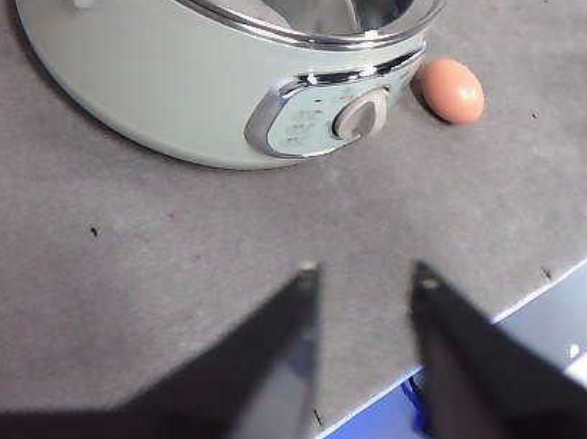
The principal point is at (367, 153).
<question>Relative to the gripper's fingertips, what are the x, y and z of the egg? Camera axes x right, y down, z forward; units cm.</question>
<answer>(6.9, -7.6, 38.8)</answer>
